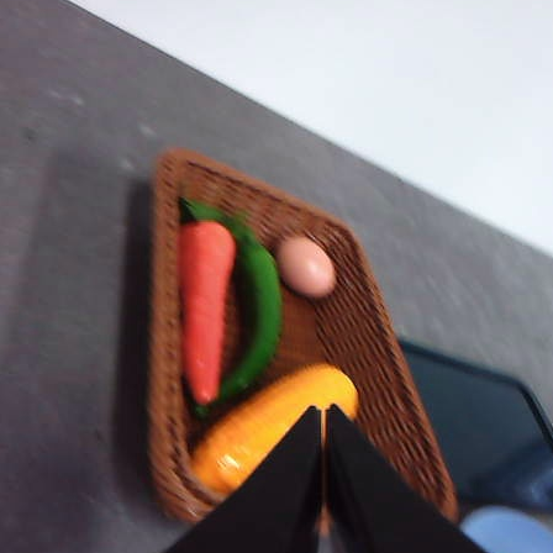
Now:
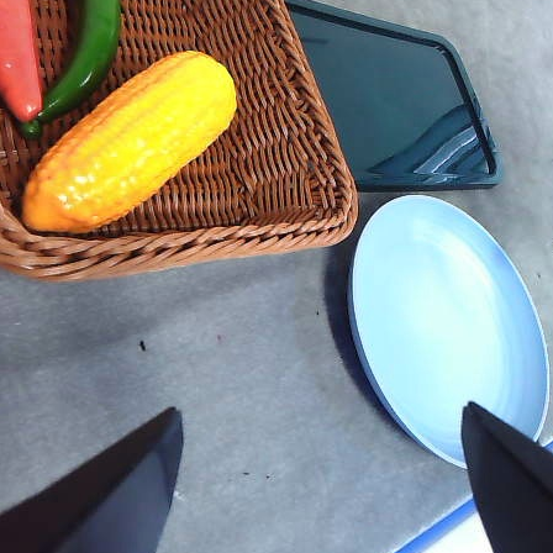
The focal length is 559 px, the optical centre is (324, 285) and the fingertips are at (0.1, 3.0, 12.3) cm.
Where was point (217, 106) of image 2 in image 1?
[343, 407]
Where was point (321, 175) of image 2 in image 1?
[421, 472]
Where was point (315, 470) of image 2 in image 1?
out of view
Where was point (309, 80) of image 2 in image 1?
[415, 397]
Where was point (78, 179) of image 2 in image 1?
[235, 449]
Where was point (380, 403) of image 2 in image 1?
out of view
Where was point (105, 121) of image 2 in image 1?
[260, 407]
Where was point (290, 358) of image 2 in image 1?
out of view
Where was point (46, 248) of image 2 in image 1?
[210, 497]
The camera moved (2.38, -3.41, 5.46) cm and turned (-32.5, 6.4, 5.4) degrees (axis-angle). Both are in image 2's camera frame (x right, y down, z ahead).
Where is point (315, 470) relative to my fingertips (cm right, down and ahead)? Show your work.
Same point in image 1: out of view, so can't triangulate
Estimated depth ≈ 31.6 cm
Right of the camera = (x - centre x) · depth / focal length = (315 - 324) · 31.6 / 559 = -0.5 cm
Down from the camera = (y - centre y) · depth / focal length = (470 - 285) · 31.6 / 559 = 10.5 cm
From the fingertips = (right, down, depth) - fingertips = (-0.5, 10.5, 31.6) - (0.1, 3.0, 12.3) = (-0.6, 7.5, 19.3) cm
Would the fingertips close on that exact spot? no
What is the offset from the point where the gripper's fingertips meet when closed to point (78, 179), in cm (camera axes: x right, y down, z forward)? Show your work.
Same point in image 1: (235, 449)
Lens distortion: small
With the camera's turn undone = (235, 449) rotated by (32.5, -6.4, -5.4) degrees = (169, 134)
Parallax in x = 169 - 78 = 91 px
Pixels from centre = 169 - 324 = -155 px
Depth = (focal length · move right - pixels from centre · move ahead) / parallax = (559 · 2.38 - (-155) · 5.46) / 91 = (1330.42 - (-846.3)) / 91 = 2176.72 / 91 = 23.9 cm
Right of the camera = (x - centre x) · depth / focal length = (78 - 324) · 23.9 / 559 = -10.5 cm
Down from the camera = (y - centre y) · depth / focal length = (179 - 285) · 23.9 / 559 = -4.5 cm
From the fingertips = (right, down, depth) - fingertips = (-10.5, -4.5, 23.9) - (0.1, 3.0, 12.3) = (-10.6, -7.5, 11.6) cm
Would the fingertips close on that exact spot? no
